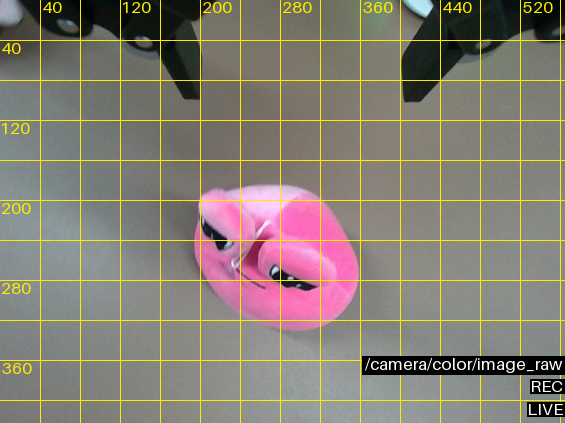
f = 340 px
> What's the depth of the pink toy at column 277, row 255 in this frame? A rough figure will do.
Approx. 236 millimeters.
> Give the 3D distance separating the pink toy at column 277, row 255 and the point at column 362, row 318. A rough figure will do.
Approx. 229 millimeters.
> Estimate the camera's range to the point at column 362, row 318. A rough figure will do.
Approx. 414 millimeters.
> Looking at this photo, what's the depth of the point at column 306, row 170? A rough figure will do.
Approx. 475 millimeters.
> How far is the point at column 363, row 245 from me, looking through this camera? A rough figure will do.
Approx. 444 millimeters.
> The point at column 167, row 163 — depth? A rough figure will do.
Approx. 473 millimeters.
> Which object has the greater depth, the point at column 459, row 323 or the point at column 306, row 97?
The point at column 306, row 97.
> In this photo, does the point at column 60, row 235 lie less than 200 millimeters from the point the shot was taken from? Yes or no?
No.
